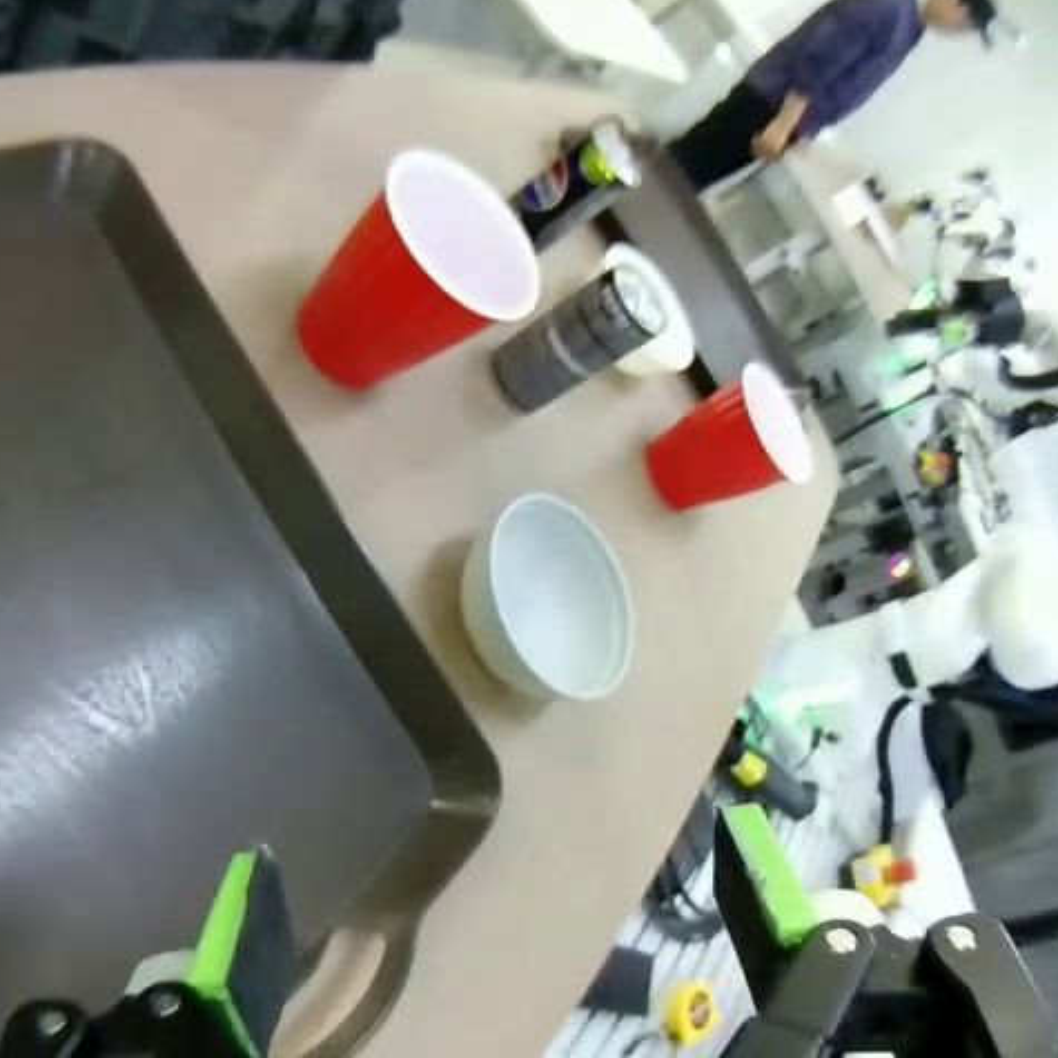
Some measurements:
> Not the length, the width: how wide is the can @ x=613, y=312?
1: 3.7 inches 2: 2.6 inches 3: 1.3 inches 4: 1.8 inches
4
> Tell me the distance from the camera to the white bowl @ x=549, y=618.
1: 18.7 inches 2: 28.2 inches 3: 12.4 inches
1
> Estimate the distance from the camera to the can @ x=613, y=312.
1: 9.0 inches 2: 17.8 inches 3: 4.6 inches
2
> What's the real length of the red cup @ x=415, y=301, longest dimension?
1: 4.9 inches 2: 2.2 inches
1
